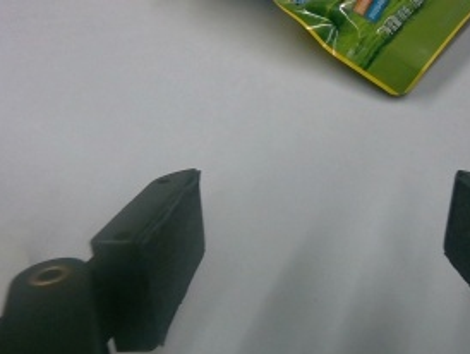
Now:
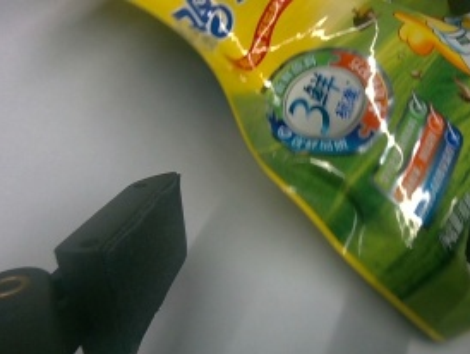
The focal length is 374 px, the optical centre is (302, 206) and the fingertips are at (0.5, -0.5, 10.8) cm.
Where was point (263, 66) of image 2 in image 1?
out of view
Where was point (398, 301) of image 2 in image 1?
[364, 72]
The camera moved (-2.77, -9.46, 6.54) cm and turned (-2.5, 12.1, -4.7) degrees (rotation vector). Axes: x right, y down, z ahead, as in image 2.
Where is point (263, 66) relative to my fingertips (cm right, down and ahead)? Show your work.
Match in image 1: out of view, so can't triangulate
Depth ≈ 12.0 cm
Right of the camera = (x − centre x) × depth / focal length = (263 − 302) × 12.0 / 374 = -1.3 cm
Down from the camera = (y − centre y) × depth / focal length = (66 − 206) × 12.0 / 374 = -4.5 cm
Offset = (right, down, depth) − fingertips = (-1.3, -4.5, 12.0) − (0.5, -0.5, 10.8) = (-1.8, -4.0, 1.2) cm
Between the fingers? no
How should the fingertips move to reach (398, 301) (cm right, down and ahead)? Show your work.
Match in image 1: (364, 72)
Lens distortion: small
With the camera's turn undone = (364, 72) rotated by (2.5, -12.1, 4.7) degrees = (296, 58)
Shift in y = 58 − 301 = -243 px
Pixels from centre = 58 − 206 = -148 px
Depth = (focal length × move down − pixels from centre × move ahead) / shift = (374 × (-9.46) − (-148) × 6.54) / (-243) = (-3538.04 − (-967.92)) / (-243) = -2570.12 / (-243) = 10.6 cm
Right of the camera = (x − centre x) × depth / focal length = (398 − 302) × 10.6 / 374 = 2.7 cm
Down from the camera = (y − centre y) × depth / focal length = (301 − 206) × 10.6 / 374 = 2.7 cm
Offset = (right, down, depth) − fingertips = (2.7, 2.7, 10.6) − (0.5, -0.5, 10.8) = (2.2, 3.2, -0.2) cm
Between the fingers? no
